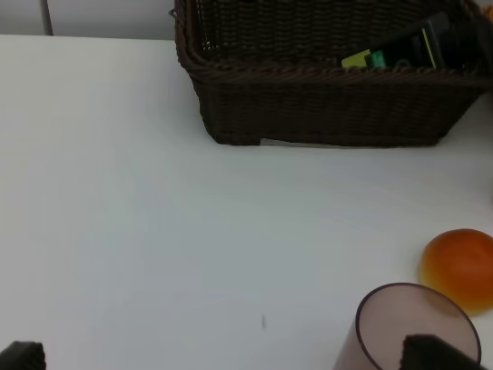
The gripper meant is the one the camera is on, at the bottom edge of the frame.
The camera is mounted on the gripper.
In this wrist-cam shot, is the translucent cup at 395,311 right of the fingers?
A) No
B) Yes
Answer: B
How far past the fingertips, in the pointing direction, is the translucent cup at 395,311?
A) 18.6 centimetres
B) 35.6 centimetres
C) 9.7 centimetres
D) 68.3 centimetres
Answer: A
